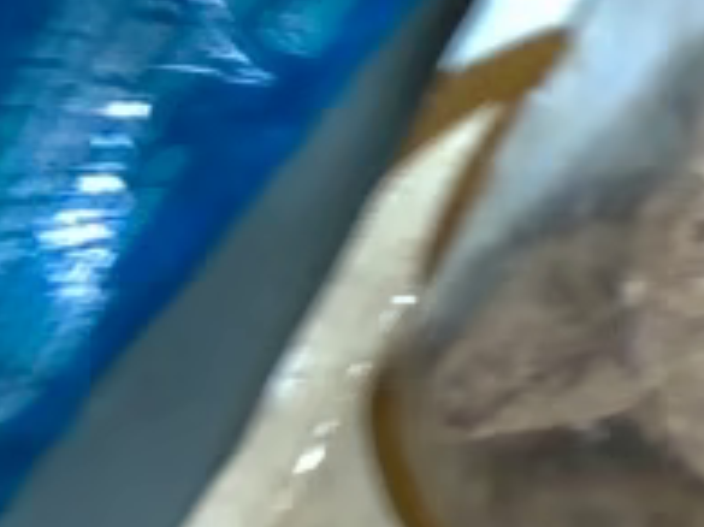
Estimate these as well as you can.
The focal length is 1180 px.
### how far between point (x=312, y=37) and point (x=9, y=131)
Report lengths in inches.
1.5 inches

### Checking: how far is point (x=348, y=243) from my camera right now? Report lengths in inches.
6.9 inches

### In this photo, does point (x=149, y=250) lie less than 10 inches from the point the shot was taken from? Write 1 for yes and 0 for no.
1

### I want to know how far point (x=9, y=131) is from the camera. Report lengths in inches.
6.4 inches

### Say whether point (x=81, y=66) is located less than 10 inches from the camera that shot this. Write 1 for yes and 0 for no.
1

